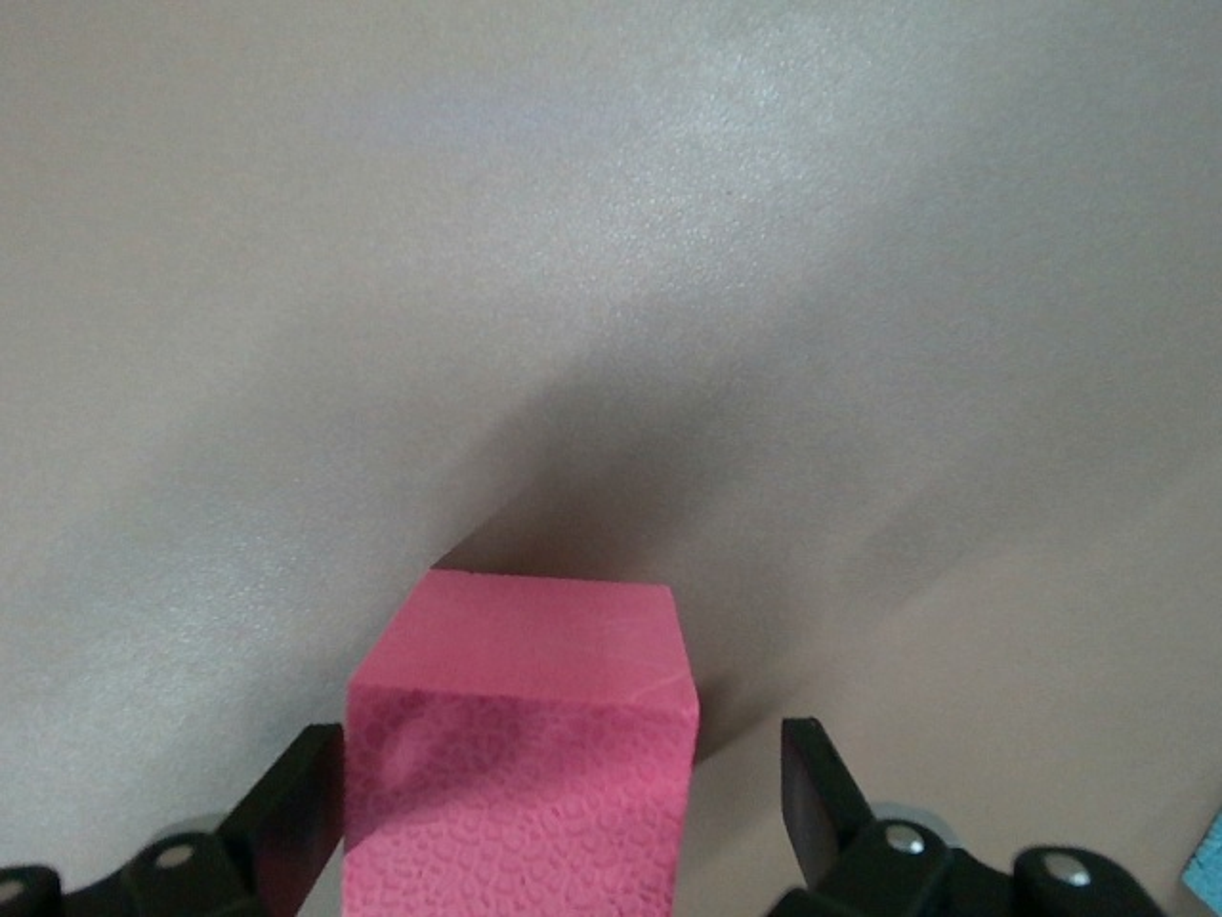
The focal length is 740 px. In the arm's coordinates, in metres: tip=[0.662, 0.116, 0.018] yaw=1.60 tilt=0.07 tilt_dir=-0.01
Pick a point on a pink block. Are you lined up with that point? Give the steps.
Pink block: pixel (524, 711)
Going straight down, the gripper lands at: (566, 730)
Offset right in the picture: about -0.004 m
Offset up in the picture: about 0.025 m
Picture right, in the arm's axes = (cos(yaw), sin(yaw)) = (cos(1.60), sin(1.60)) = (-0.029, 1.000)
Picture up, in the arm's axes = (-sin(yaw), cos(yaw)) = (-1.000, -0.029)
Move = offset right * picture right + offset up * picture up = -0.004 * (-0.029, 1.000) + 0.025 * (-1.000, -0.029) = (-0.025, -0.005) m
New position = tip + move = (0.662, 0.116) + (-0.025, -0.005) = (0.637, 0.111) m
Distance to move = sqrt((-0.025)^2 + (-0.005)^2) = 0.025 m
Lined up (within 0.02 m)? 0.025 >= 0.02, so no
